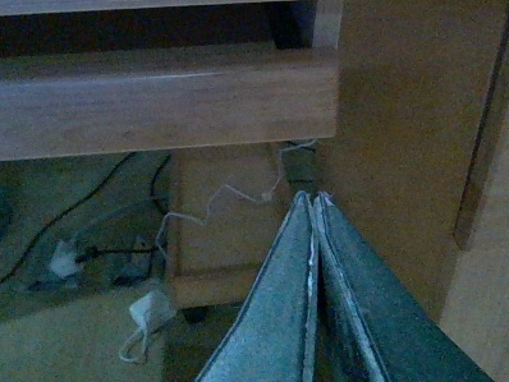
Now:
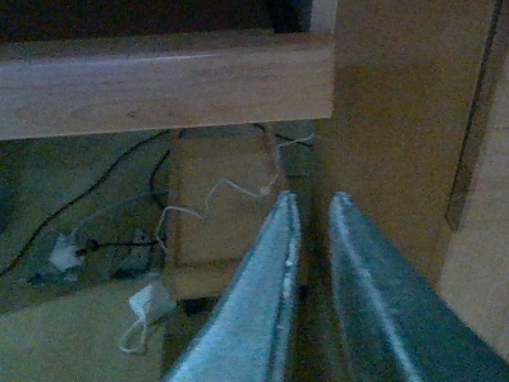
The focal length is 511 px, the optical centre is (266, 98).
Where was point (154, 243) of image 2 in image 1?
[154, 250]
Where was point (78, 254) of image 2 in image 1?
[78, 261]
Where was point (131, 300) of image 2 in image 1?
[131, 309]
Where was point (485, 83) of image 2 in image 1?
[495, 99]
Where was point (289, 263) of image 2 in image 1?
on the gripper
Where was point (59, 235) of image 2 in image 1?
[59, 241]
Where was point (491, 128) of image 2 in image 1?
[502, 145]
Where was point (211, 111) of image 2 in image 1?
[209, 131]
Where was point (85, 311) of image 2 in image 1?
[84, 318]
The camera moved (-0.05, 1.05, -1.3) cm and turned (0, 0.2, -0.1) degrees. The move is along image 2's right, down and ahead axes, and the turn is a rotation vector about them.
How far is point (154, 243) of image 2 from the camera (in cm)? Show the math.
Match in image 1: (154, 250)
Lens distortion: small
Without the rotation = (154, 250) rotated by (0, -0.2, 0.1) degrees = (152, 250)
Disparity in y = 250 - 243 = 7 px, too small to triangulate
Depth: about 120.1 cm
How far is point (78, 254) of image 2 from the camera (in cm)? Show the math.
Match in image 1: (78, 261)
Lens distortion: small
Without the rotation = (78, 261) rotated by (0, -0.2, 0.1) degrees = (76, 261)
Disparity in y = 261 - 254 = 7 px, too small to triangulate
Depth: about 117.1 cm
